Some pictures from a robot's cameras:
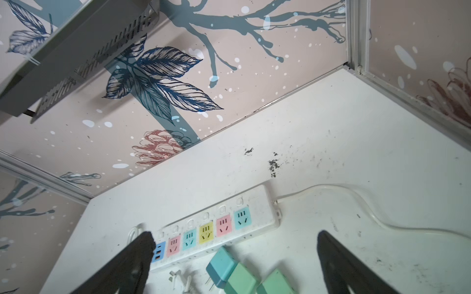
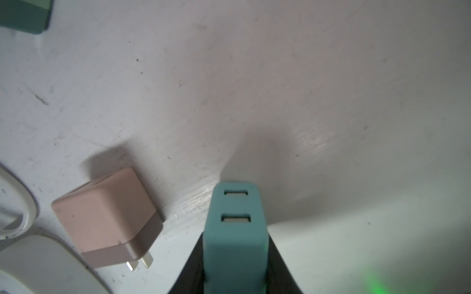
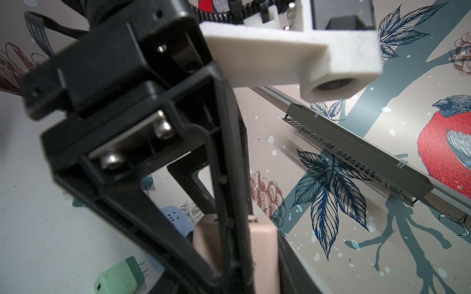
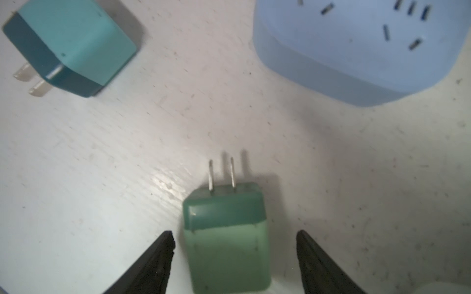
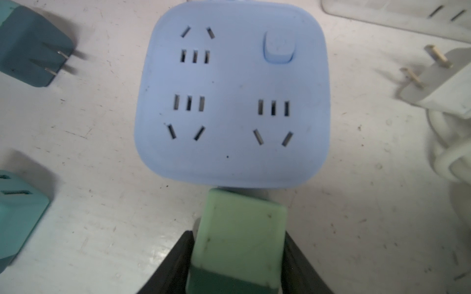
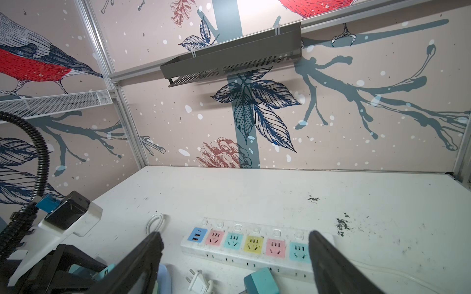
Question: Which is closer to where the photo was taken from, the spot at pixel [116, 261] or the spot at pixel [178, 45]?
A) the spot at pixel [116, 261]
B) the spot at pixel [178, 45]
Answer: A)

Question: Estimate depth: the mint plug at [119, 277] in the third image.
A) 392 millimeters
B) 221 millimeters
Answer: B)

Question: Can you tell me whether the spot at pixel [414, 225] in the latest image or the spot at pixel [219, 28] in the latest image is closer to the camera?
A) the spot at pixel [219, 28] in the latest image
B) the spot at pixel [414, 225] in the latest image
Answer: B)

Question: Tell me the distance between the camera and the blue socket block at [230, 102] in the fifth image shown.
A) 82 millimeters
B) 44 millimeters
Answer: A)

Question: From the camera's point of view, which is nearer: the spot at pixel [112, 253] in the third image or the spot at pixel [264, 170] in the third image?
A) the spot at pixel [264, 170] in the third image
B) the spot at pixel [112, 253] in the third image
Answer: B)

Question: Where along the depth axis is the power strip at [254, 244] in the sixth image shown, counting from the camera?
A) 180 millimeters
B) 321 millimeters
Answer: B)

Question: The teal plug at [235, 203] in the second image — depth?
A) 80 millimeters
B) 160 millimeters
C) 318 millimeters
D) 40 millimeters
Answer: A)

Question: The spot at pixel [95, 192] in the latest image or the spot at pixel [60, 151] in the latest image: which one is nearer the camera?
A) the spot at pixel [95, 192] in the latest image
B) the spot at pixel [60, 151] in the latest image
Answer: B)

